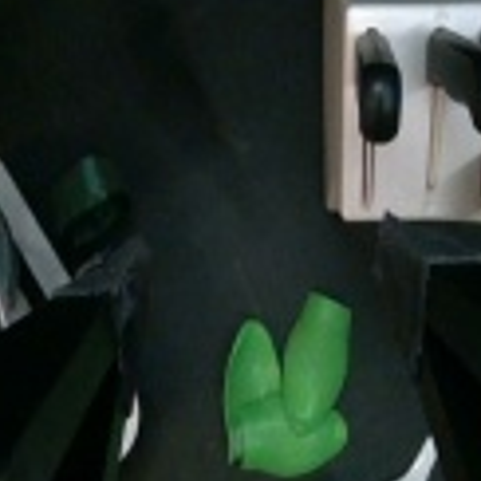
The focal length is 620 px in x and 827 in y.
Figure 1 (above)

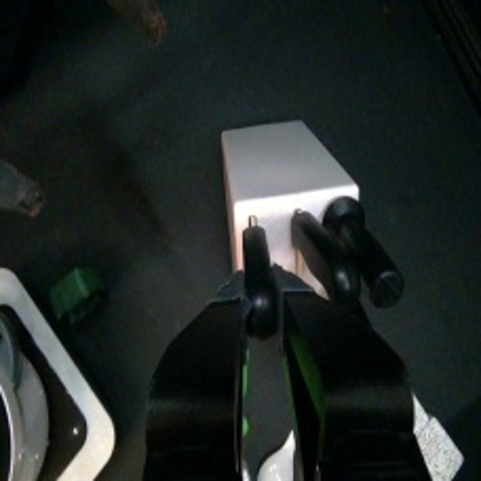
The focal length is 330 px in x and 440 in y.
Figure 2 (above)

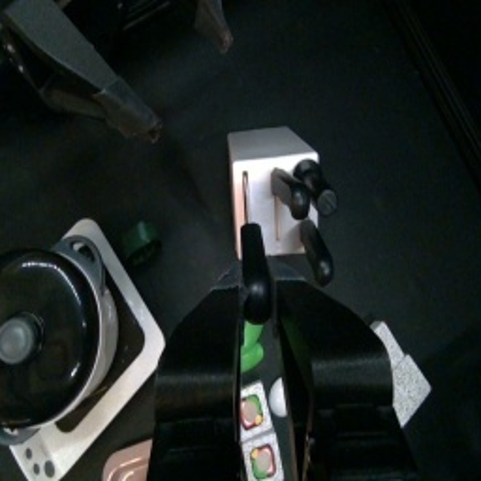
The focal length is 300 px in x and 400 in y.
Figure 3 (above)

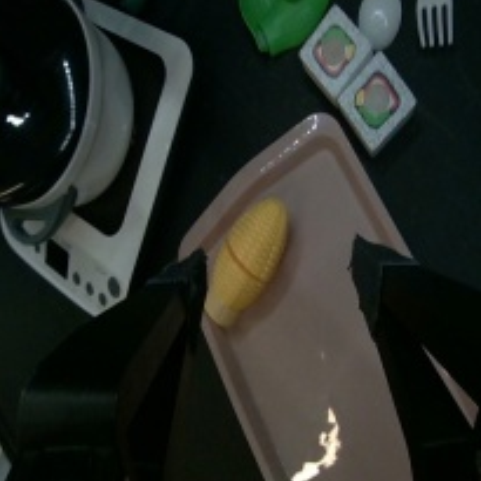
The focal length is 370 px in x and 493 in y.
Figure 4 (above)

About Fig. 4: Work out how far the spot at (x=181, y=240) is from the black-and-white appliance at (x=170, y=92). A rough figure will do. It's about 0.09 m.
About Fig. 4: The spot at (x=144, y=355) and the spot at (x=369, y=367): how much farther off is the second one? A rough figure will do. by 0.16 m
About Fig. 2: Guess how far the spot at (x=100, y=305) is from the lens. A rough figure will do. Somewhere near 0.30 m.
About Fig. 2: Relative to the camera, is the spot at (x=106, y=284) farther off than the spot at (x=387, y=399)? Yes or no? yes
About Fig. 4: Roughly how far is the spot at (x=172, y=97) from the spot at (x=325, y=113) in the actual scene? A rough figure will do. It comes to 0.11 m.
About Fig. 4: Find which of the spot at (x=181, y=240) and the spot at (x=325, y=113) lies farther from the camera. The spot at (x=181, y=240).
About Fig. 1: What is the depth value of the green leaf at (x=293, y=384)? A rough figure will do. I'd estimate 0.33 m.
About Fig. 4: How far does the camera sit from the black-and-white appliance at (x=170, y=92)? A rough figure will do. Estimated at 0.28 m.
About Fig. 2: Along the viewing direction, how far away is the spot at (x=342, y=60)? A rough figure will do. Depth: 0.34 m.
